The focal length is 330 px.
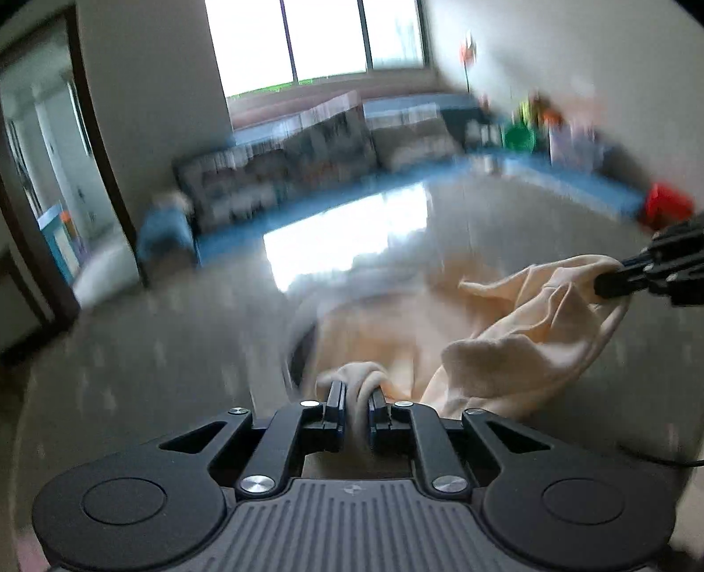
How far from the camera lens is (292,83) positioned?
2283 mm

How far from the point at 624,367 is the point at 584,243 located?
29.4cm

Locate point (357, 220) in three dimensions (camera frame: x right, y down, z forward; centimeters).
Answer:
(1.1, -13.1, 65.0)

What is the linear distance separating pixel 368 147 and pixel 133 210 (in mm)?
1495

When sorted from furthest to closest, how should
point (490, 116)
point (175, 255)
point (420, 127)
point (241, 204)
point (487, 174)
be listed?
1. point (490, 116)
2. point (420, 127)
3. point (241, 204)
4. point (175, 255)
5. point (487, 174)

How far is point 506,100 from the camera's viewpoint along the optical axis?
2193 millimetres

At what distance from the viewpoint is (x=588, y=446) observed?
0.22 m

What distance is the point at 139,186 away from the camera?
1.62 meters

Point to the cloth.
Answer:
(521, 334)

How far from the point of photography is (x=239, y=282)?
52.4 centimetres

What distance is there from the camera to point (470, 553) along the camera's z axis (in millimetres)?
39

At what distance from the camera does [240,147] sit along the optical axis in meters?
1.65

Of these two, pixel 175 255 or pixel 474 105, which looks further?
pixel 474 105

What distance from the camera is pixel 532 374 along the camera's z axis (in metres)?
0.18

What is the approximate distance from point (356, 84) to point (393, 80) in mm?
383

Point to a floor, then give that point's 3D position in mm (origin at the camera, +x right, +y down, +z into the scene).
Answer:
(347, 237), at (-8, -88, 595)

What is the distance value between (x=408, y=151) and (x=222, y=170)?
1129 millimetres

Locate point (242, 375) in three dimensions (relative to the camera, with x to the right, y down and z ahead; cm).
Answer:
(-12.8, 10.2, 36.1)

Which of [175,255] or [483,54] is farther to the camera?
[483,54]
